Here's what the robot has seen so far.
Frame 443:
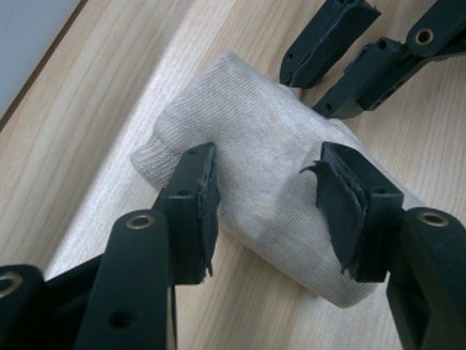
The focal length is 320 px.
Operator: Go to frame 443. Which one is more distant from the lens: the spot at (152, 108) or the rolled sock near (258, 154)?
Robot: the spot at (152, 108)
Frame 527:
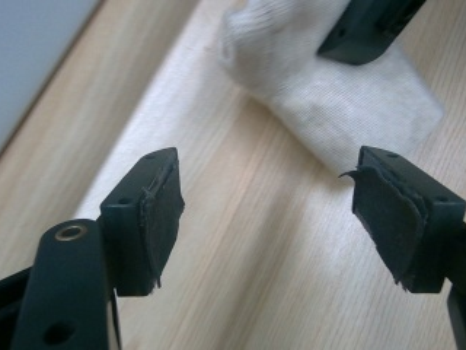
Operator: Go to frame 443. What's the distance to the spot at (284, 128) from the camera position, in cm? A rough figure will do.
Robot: roughly 10 centimeters
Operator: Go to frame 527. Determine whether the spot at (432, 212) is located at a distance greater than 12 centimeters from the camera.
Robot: nope
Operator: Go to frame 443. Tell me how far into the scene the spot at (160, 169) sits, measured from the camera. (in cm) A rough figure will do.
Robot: roughly 11 centimeters
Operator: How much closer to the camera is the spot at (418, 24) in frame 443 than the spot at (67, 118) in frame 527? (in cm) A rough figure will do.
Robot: 6 centimeters
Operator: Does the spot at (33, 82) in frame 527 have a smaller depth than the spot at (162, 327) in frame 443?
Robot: nope
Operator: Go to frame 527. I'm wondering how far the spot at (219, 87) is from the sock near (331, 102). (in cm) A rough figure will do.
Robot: roughly 6 centimeters
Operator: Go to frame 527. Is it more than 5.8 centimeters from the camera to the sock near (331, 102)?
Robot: yep
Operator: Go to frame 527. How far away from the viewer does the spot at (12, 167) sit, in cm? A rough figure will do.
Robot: roughly 15 centimeters
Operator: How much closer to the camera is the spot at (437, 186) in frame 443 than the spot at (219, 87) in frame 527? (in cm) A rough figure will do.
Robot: 2 centimeters
